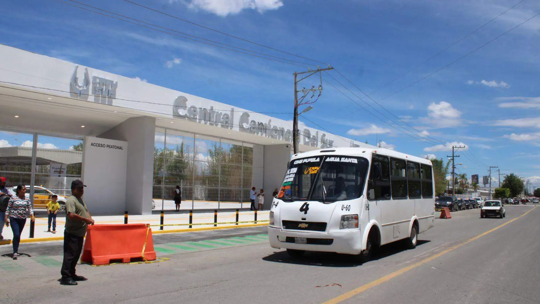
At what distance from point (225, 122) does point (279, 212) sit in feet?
51.4

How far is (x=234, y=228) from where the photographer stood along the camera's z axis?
18.2 m

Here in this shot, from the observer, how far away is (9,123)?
2230cm

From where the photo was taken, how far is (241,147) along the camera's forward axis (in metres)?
31.3

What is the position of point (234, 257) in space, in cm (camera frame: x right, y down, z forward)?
(-91, 266, 1024)

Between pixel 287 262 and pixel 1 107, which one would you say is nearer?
pixel 287 262

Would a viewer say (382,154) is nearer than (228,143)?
Yes

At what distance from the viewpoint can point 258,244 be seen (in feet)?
43.0

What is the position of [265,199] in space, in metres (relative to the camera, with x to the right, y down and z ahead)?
(-0.38, 3.88, 32.75)

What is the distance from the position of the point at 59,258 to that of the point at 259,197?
21.2 metres

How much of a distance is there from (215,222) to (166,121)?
305 inches

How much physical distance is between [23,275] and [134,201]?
583 inches

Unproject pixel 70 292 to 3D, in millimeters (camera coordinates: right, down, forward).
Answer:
(-3141, 2203, 6348)

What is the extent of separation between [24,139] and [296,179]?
53.9 ft

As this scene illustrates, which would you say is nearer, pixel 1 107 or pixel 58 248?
pixel 58 248

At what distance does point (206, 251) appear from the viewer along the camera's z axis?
445 inches

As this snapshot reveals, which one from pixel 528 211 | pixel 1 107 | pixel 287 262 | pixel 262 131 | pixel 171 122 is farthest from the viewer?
pixel 528 211

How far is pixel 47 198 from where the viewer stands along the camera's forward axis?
20.8 m

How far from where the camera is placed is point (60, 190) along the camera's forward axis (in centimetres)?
2122

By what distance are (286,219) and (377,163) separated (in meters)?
2.78

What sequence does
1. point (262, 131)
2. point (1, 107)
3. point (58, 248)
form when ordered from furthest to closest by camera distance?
point (262, 131), point (1, 107), point (58, 248)

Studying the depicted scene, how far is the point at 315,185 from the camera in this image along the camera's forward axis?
9.39 metres

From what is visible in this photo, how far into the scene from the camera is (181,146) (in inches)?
1029
